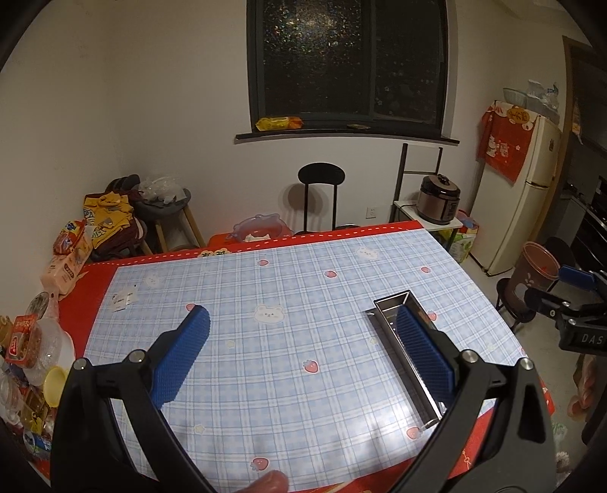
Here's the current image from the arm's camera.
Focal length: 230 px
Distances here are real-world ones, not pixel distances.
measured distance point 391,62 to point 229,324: 168 centimetres
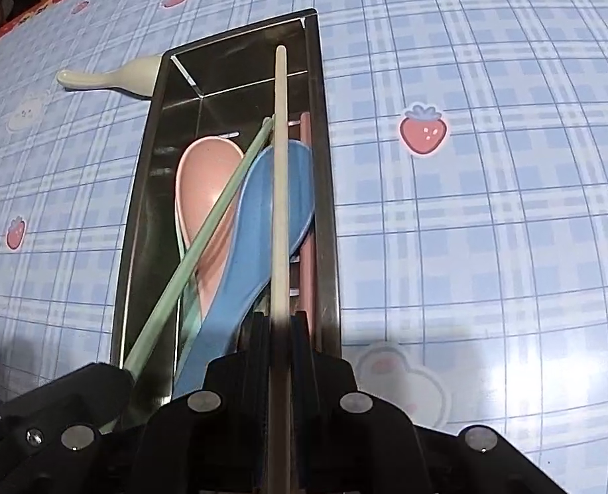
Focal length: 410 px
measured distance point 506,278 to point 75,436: 16 centimetres
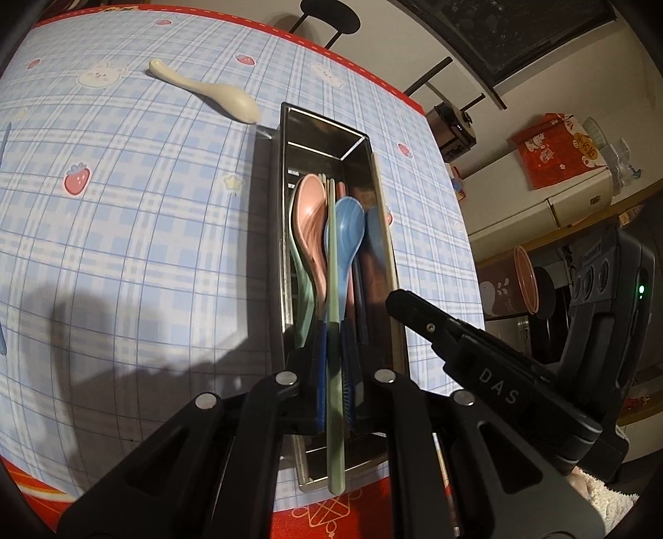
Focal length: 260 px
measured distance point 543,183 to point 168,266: 172 centimetres
